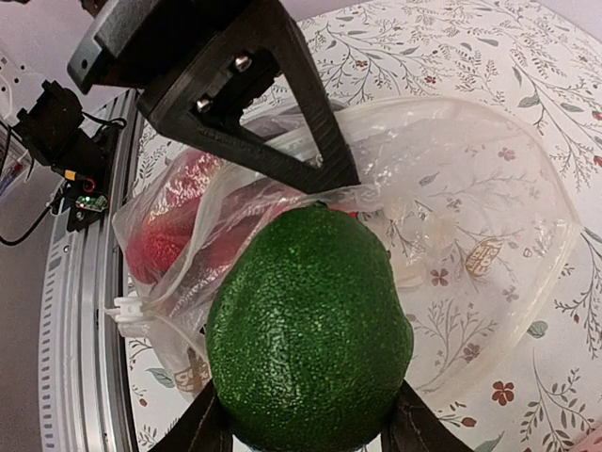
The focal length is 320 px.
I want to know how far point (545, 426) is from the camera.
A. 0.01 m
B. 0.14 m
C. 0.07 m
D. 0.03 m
B
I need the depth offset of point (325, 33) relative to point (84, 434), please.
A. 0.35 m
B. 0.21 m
B
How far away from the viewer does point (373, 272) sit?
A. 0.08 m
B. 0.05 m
A
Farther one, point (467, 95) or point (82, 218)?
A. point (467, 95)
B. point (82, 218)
B
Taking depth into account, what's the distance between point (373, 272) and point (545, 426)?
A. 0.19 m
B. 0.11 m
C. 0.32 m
A
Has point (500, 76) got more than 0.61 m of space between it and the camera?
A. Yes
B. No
B
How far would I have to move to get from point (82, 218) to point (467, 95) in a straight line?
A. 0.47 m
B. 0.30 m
A
